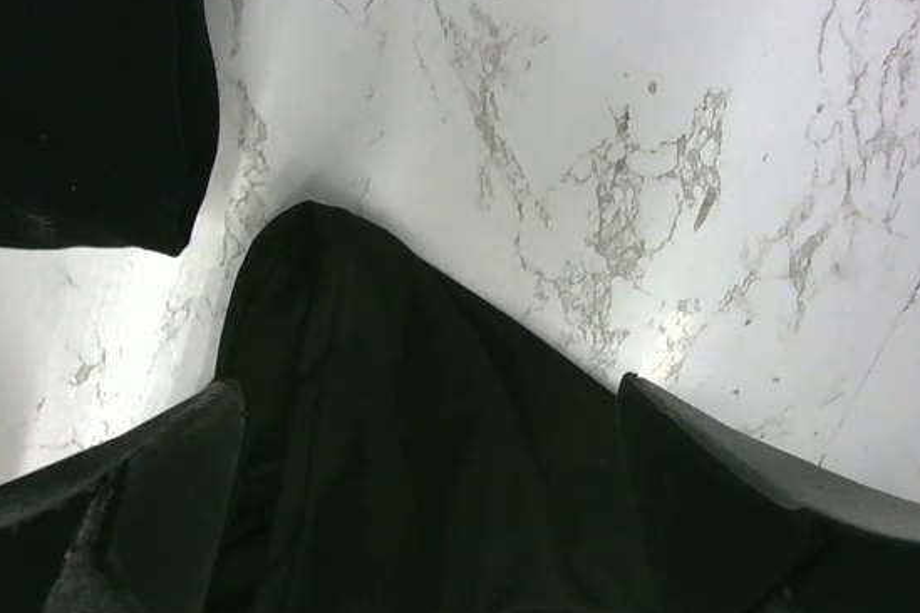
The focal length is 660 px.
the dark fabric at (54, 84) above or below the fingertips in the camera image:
above
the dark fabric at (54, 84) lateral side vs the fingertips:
left
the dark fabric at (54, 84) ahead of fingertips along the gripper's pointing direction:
0.081 m
